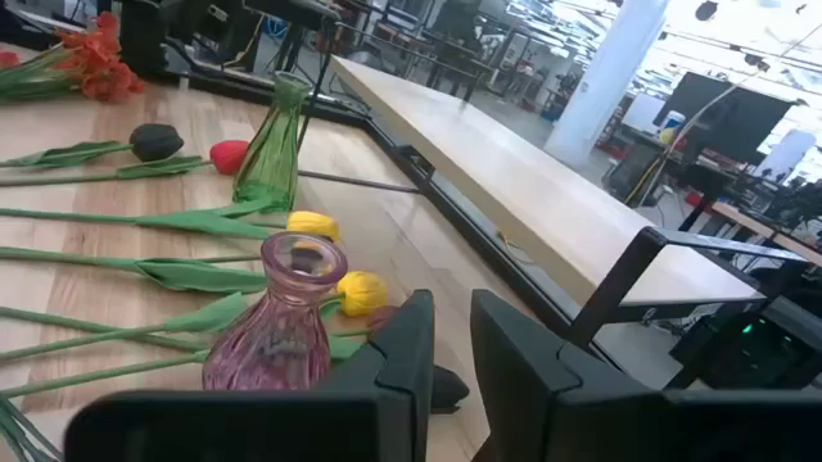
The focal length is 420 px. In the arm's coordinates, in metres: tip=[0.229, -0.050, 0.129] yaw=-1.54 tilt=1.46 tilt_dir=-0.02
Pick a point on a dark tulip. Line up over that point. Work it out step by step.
Dark tulip: pixel (156, 140)
Where the gripper would land: below the picture
Error right in the picture ≈ -0.218 m
Error up in the picture ≈ 0.304 m
Picture right, in the arm's axes = (cos(yaw), sin(yaw)) = (cos(-1.54), sin(-1.54)) = (0.031, -1.000)
Picture up, in the arm's axes = (-sin(yaw), cos(yaw)) = (1.000, 0.031)
Move = error right × picture right + error up × picture up = -0.218 × (0.031, -1.000) + 0.304 × (1.000, 0.031) = (0.297, 0.227) m
Target = tip + move = (0.229, -0.050) + (0.297, 0.227) = (0.526, 0.177) m
Length of the move = √(0.297² + 0.227²) = 0.374 m
Already lined up (within 0.02 m)? 0.374 ≥ 0.02, so no
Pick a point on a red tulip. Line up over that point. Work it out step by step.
Red tulip: pixel (226, 153)
Where the gripper would land: below the picture
Error right in the picture ≈ -0.161 m
Error up in the picture ≈ 0.332 m
Picture right, in the arm's axes = (cos(yaw), sin(yaw)) = (cos(-1.54), sin(-1.54)) = (0.031, -1.000)
Picture up, in the arm's axes = (-sin(yaw), cos(yaw)) = (1.000, 0.031)
Move = error right × picture right + error up × picture up = -0.161 × (0.031, -1.000) + 0.332 × (1.000, 0.031) = (0.327, 0.171) m
Target = tip + move = (0.229, -0.050) + (0.327, 0.171) = (0.556, 0.121) m
Length of the move = √(0.327² + 0.171²) = 0.369 m
Already lined up (within 0.02 m)? 0.369 ≥ 0.02, so no
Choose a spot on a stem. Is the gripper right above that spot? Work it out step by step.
Stem: pixel (49, 320)
Where the gripper would land: below the picture
Error right in the picture ≈ -0.158 m
Error up in the picture ≈ 0.089 m
Picture right, in the arm's axes = (cos(yaw), sin(yaw)) = (cos(-1.54), sin(-1.54)) = (0.031, -1.000)
Picture up, in the arm's axes = (-sin(yaw), cos(yaw)) = (1.000, 0.031)
Move = error right × picture right + error up × picture up = -0.158 × (0.031, -1.000) + 0.089 × (1.000, 0.031) = (0.084, 0.161) m
Target = tip + move = (0.229, -0.050) + (0.084, 0.161) = (0.313, 0.111) m
Length of the move = √(0.084² + 0.161²) = 0.182 m
Lined up (within 0.02 m)? 0.182 ≥ 0.02, so no
